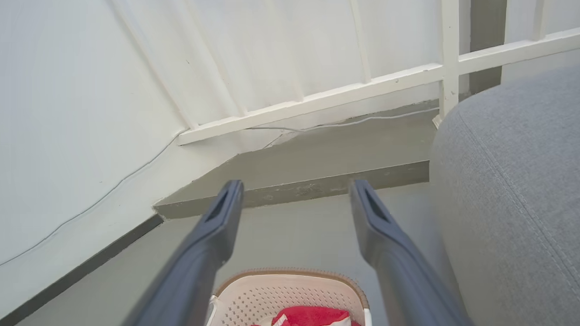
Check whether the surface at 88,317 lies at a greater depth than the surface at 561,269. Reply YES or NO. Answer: YES
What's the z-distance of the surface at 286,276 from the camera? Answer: 458 millimetres
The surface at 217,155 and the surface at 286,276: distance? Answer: 669 millimetres
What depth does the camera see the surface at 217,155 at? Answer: 1024 millimetres
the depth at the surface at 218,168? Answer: 1027 millimetres
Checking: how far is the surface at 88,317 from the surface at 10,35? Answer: 776 millimetres
